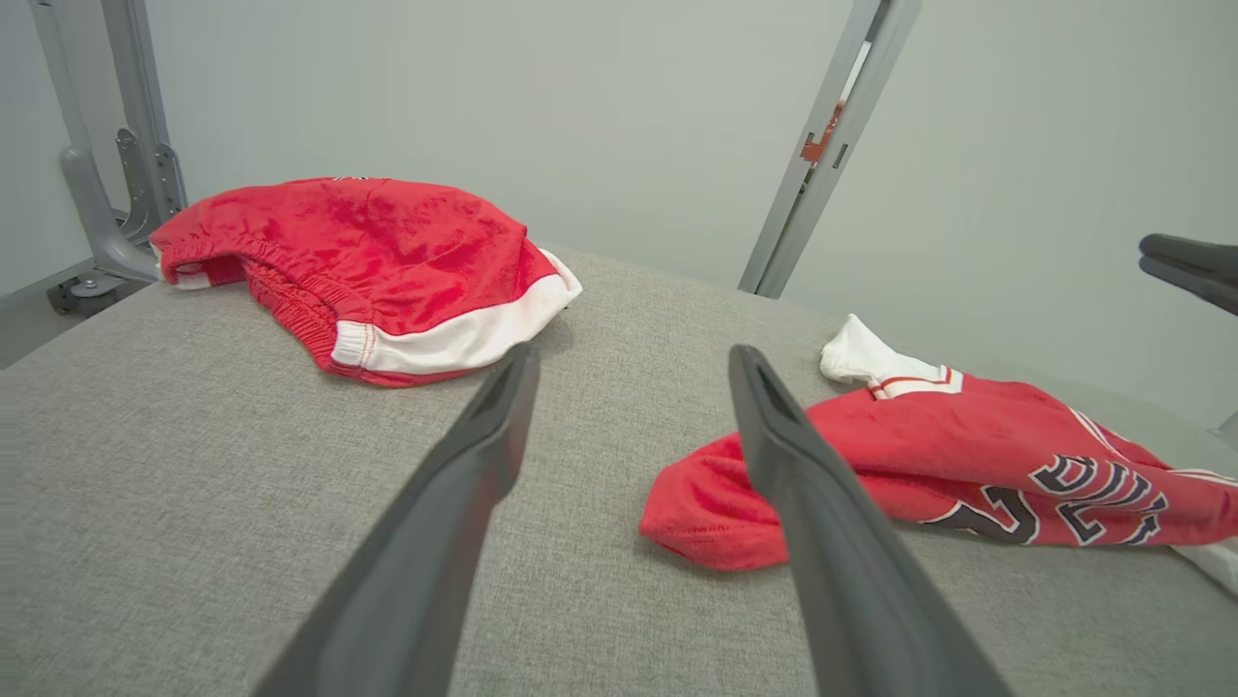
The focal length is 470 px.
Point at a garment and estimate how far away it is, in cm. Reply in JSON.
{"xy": [397, 272], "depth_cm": 30.0}
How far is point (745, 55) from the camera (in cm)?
61.8
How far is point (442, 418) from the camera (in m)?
0.240
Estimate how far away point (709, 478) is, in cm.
21.1
